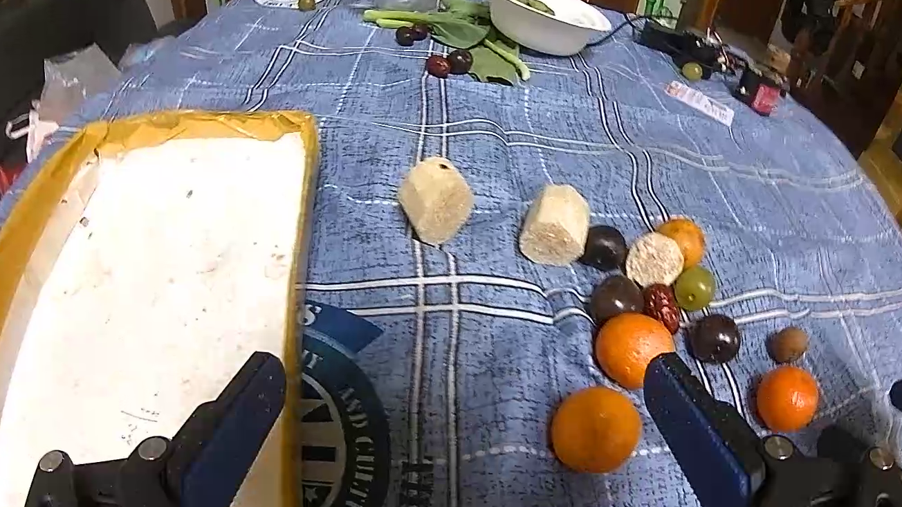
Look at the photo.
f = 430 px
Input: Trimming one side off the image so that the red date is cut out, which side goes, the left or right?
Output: right
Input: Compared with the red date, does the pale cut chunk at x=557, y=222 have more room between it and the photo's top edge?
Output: no
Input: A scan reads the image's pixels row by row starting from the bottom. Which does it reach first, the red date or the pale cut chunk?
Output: the red date
